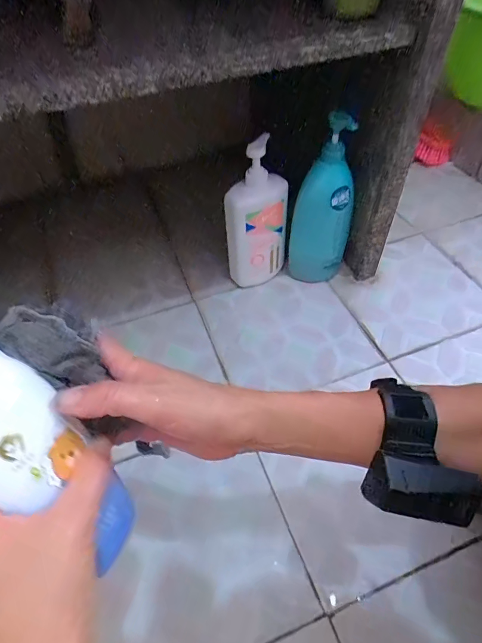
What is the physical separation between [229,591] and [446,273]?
614 mm

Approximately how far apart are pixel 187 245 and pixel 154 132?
0.193 meters

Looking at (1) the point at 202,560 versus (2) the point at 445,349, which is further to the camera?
(2) the point at 445,349

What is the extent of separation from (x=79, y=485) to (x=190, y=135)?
45.6cm

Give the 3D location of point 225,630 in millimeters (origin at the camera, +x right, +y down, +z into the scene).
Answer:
(-17, 335, 419)

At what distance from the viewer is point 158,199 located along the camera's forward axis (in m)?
0.618

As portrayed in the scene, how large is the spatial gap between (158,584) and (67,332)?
36.1 cm

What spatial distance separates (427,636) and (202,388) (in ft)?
1.222

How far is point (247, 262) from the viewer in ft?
2.245

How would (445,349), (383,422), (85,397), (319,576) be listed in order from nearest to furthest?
(85,397), (383,422), (319,576), (445,349)

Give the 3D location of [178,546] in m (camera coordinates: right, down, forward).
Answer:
(-0.075, 0.269, 0.462)

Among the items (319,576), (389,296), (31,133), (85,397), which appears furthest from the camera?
(389,296)

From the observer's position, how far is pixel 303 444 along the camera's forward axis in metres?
0.267

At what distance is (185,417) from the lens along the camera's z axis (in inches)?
9.36

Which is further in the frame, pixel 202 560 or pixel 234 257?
pixel 234 257

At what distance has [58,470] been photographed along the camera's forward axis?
0.219 m

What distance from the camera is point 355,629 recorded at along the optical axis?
0.408 metres

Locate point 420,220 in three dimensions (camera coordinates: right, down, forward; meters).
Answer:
(0.376, -0.212, 0.808)

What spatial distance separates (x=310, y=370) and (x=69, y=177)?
0.482m

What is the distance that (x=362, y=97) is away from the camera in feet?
1.555

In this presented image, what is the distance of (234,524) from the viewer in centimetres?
47.7

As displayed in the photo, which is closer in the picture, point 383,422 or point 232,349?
point 383,422

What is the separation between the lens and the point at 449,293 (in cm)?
68.3
